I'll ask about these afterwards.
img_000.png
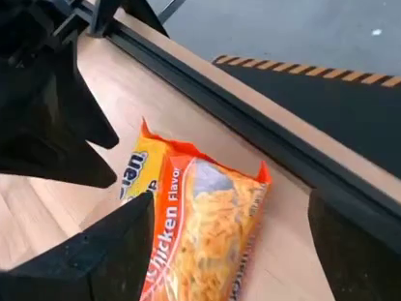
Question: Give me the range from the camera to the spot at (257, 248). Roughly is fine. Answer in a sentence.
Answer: In this image, the depth of the spot at (257, 248) is roughly 9 inches.

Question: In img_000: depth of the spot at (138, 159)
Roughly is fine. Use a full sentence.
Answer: The distance from the camera to the spot at (138, 159) comes out to 9 inches.

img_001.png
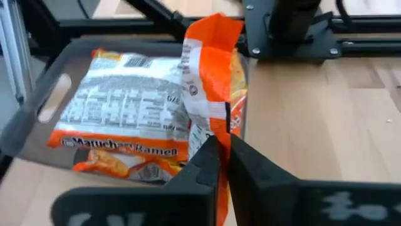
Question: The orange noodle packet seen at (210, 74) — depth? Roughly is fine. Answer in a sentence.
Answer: In this image, the depth of the orange noodle packet seen at (210, 74) is roughly 4 inches.

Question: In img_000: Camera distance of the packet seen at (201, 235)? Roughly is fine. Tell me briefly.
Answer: The packet seen at (201, 235) sits 8 inches from the camera.

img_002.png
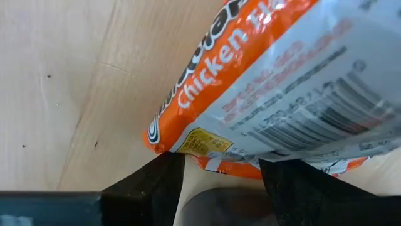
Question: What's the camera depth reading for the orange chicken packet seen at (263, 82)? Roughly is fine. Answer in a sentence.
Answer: The depth of the orange chicken packet seen at (263, 82) is 2 inches.

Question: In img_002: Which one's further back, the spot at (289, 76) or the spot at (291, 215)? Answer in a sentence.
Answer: From the camera's viewpoint, the farther of the spot at (289, 76) and the spot at (291, 215) is the spot at (291, 215).

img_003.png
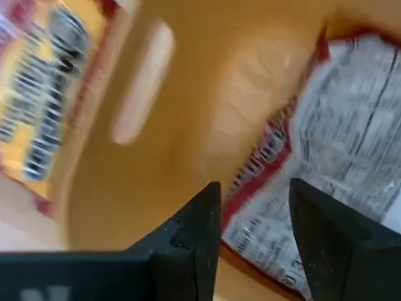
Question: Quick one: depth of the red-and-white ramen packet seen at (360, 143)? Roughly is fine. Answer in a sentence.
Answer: The distance from the camera to the red-and-white ramen packet seen at (360, 143) is 5 inches.

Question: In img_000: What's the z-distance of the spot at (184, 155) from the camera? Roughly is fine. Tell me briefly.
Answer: The spot at (184, 155) sits 9 inches from the camera.

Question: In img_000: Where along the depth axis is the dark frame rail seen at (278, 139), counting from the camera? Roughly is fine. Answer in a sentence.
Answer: The camera sees the dark frame rail seen at (278, 139) at a depth of 9 inches.

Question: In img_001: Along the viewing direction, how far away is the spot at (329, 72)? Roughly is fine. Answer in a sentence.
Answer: The spot at (329, 72) has a depth from the camera of 11 inches.

